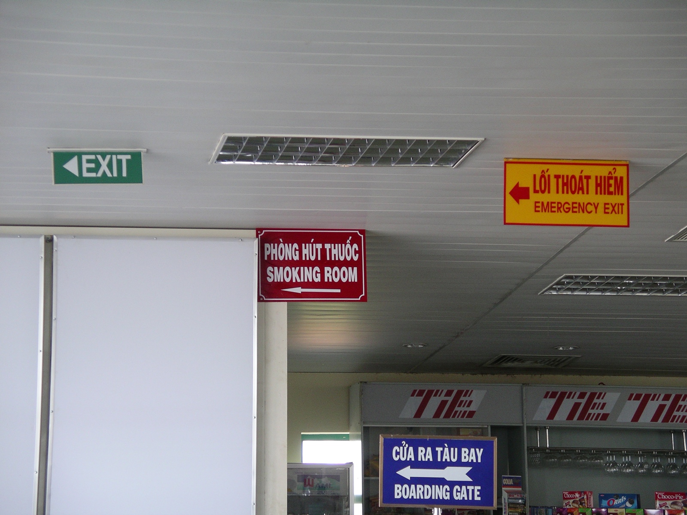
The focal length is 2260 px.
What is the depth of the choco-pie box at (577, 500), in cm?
1700.0
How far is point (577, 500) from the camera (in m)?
16.968
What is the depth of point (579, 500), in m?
16.968
